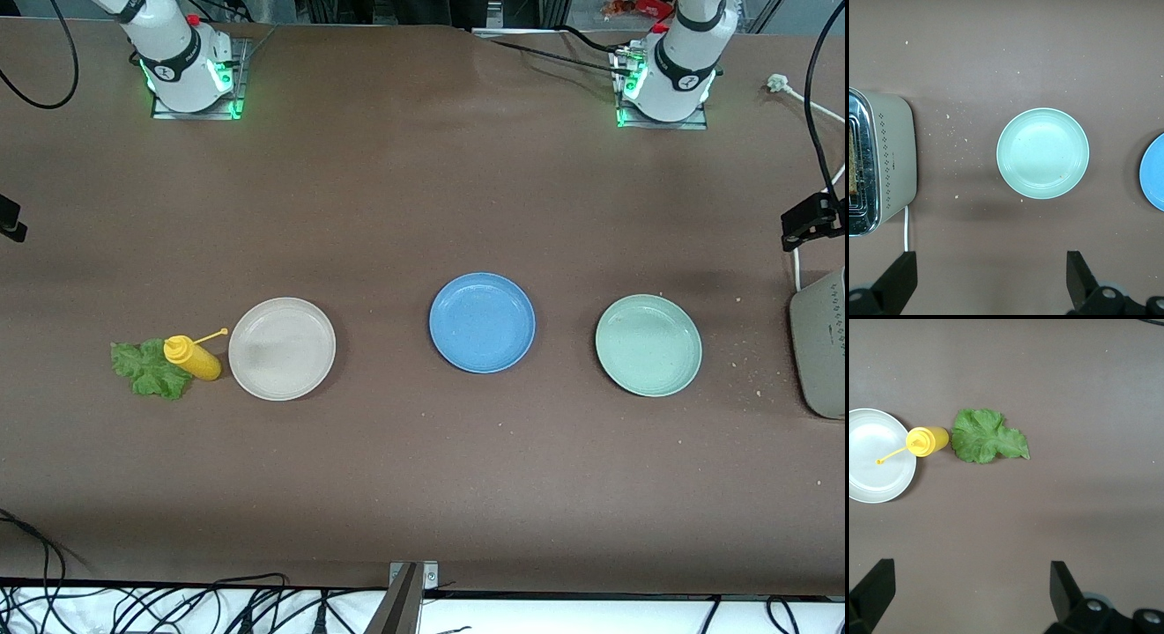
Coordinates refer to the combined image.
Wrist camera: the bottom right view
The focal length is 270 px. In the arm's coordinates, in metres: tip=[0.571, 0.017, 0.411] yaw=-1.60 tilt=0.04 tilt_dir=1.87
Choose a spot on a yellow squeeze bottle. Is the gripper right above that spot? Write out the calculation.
Yellow squeeze bottle: pixel (928, 441)
Spot straight below the gripper: (992, 473)
Offset right in the image ≈ -0.095 m
Offset up in the image ≈ 0.072 m
Image right, in the arm's axes = (cos(yaw), sin(yaw)) = (cos(-1.60), sin(-1.60)) = (-0.029, -1.000)
Image up, in the arm's axes = (-sin(yaw), cos(yaw)) = (1.000, -0.029)
Move = offset right · image right + offset up · image up = -0.095 · (-0.029, -1.000) + 0.072 · (1.000, -0.029) = (0.075, 0.093) m
Goal = tip + move = (0.571, 0.017) + (0.075, 0.093) = (0.646, 0.110) m
Length of the move = √(0.075² + 0.093²) = 0.119 m
Lined up (within 0.02 m)? 0.119 ≥ 0.02, so no
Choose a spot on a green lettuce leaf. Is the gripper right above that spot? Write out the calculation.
Green lettuce leaf: pixel (987, 436)
Spot straight below the gripper: (992, 473)
Offset right in the image ≈ -0.010 m
Offset up in the image ≈ 0.077 m
Image right, in the arm's axes = (cos(yaw), sin(yaw)) = (cos(-1.60), sin(-1.60)) = (-0.029, -1.000)
Image up, in the arm's axes = (-sin(yaw), cos(yaw)) = (1.000, -0.029)
Move = offset right · image right + offset up · image up = -0.010 · (-0.029, -1.000) + 0.077 · (1.000, -0.029) = (0.077, 0.008) m
Goal = tip + move = (0.571, 0.017) + (0.077, 0.008) = (0.648, 0.025) m
Length of the move = √(0.077² + 0.008²) = 0.077 m
Lined up (within 0.02 m)? 0.077 ≥ 0.02, so no
